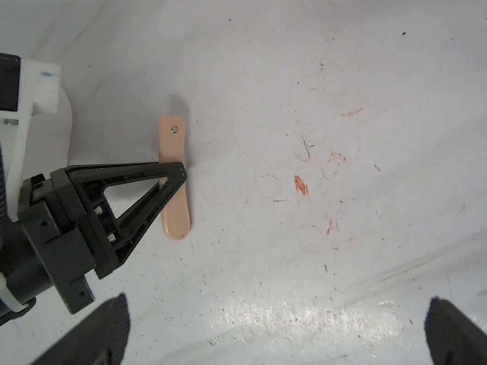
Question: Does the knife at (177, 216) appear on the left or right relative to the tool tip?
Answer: Left for the knife at (177, 216).

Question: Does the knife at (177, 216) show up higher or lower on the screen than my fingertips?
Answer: In the image, the knife at (177, 216) appears higher than the fingertips.

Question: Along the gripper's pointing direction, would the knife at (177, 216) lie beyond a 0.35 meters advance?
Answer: no

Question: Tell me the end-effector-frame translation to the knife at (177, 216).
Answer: Move 0.087 meters left, 0.085 meters down and 0.148 meters forward.

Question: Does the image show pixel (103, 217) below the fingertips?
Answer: No.

